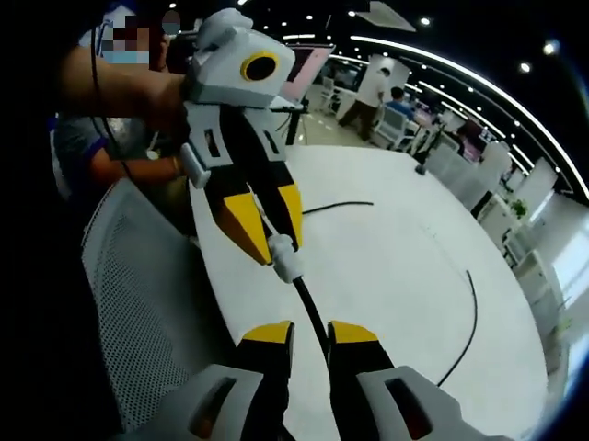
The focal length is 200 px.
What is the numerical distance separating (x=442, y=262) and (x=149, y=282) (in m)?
0.64

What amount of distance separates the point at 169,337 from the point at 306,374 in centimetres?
18.5

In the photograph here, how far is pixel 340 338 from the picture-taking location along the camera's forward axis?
85mm

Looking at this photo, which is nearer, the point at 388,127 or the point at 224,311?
the point at 224,311

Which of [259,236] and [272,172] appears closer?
[259,236]

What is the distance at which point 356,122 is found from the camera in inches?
132.92

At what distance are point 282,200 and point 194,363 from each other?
22.3 cm

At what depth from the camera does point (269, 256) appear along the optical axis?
122 mm

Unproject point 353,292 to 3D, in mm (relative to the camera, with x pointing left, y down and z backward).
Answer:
(-89, 115, -321)

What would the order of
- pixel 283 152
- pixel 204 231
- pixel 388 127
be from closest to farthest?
pixel 283 152 → pixel 204 231 → pixel 388 127

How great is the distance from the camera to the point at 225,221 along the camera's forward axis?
0.11 metres

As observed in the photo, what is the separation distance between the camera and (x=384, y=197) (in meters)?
0.57

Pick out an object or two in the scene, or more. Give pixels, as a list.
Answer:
- black cable [308,304]

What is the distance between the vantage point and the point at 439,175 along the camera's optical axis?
0.99 m

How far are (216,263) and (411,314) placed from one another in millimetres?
373

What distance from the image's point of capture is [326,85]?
3385 millimetres

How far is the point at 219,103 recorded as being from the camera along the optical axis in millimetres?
114

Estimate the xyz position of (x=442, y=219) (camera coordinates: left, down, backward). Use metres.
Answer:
(-0.535, -0.032, -0.612)
